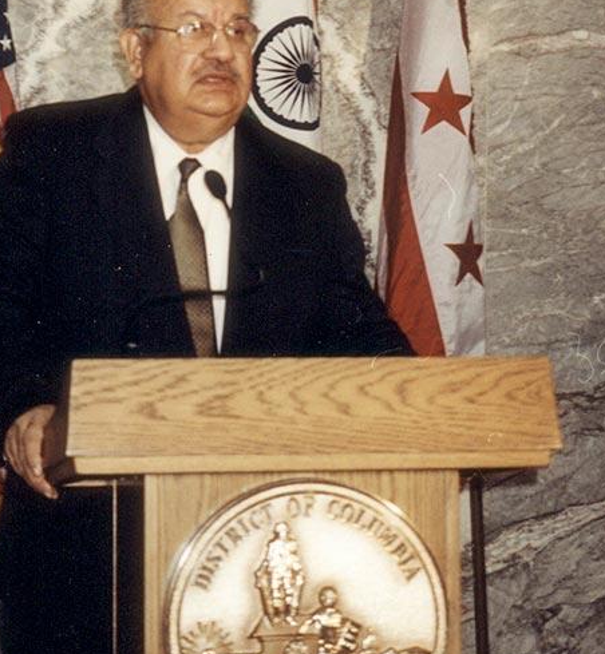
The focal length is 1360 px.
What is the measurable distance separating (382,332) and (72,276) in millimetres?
639

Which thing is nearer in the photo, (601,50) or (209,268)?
(209,268)

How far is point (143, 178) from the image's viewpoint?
267 cm

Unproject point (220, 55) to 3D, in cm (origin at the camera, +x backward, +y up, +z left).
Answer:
(-279, 55, 17)

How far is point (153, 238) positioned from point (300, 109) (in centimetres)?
167

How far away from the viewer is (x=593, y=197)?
4702 mm

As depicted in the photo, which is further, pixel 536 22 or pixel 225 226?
pixel 536 22

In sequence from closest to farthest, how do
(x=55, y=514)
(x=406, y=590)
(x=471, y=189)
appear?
(x=406, y=590) → (x=55, y=514) → (x=471, y=189)

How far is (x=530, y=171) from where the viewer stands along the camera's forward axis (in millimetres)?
4676

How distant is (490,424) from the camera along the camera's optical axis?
182 centimetres

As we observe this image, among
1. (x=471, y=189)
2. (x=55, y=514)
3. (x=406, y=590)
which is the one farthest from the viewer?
(x=471, y=189)

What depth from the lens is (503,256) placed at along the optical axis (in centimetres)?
465

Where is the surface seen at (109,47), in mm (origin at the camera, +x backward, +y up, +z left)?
(-4444, 911, 630)

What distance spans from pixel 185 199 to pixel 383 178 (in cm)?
195

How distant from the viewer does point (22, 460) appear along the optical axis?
2.02 m

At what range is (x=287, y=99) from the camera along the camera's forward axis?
4130 mm

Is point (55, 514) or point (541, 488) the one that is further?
point (541, 488)

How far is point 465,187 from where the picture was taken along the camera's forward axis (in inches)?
165

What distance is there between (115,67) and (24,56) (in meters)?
0.29

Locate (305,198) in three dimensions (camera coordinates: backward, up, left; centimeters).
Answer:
(-280, 26, -1)

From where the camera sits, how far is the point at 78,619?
2.25 m

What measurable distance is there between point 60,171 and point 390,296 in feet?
5.54

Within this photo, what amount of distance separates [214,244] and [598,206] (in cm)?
238
